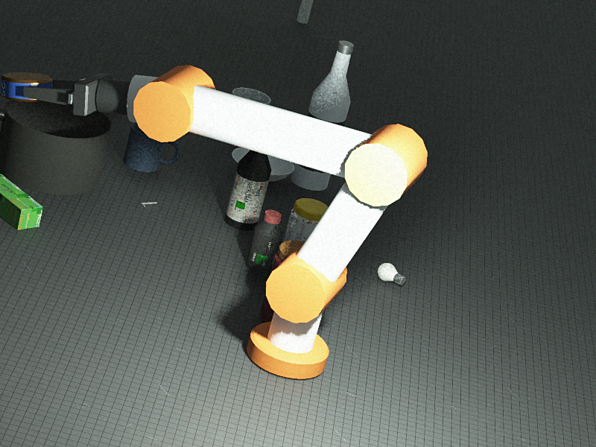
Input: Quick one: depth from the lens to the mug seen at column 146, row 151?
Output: 3.50 meters
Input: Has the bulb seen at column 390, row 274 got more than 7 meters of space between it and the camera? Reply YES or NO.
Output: NO
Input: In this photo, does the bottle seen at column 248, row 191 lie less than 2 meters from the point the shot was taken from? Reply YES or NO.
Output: NO
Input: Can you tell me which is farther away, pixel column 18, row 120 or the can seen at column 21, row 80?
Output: pixel column 18, row 120
